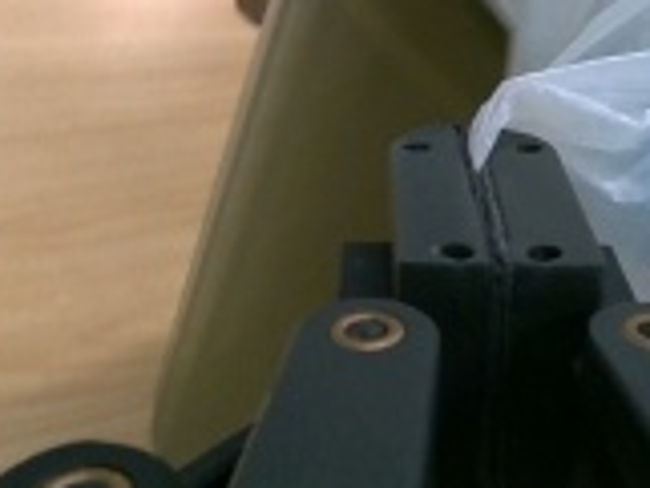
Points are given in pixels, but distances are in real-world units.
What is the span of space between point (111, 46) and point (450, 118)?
1.047ft

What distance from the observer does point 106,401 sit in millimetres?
280

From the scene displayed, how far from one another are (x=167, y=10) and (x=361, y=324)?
16.76 inches

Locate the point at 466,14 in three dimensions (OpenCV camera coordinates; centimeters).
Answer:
(2.1, -3.3, 12.4)

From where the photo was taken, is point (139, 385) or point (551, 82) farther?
point (139, 385)

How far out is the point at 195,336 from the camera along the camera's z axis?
0.787 feet

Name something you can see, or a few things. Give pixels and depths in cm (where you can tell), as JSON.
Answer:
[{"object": "white film", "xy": [647, 123]}, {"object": "bin wall", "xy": [337, 183], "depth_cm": 16.6}]

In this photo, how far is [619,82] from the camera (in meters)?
0.11

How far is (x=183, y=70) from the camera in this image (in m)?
0.44

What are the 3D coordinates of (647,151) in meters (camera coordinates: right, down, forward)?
(0.043, -0.012, 0.113)

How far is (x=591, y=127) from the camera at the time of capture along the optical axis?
0.369 ft

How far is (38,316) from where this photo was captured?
0.29 metres

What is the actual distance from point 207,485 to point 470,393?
0.03 meters

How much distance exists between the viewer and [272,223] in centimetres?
18.8

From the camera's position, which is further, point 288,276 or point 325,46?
point 288,276

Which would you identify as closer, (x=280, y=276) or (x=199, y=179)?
(x=280, y=276)

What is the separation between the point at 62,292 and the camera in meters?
0.31

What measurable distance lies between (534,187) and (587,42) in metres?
0.03
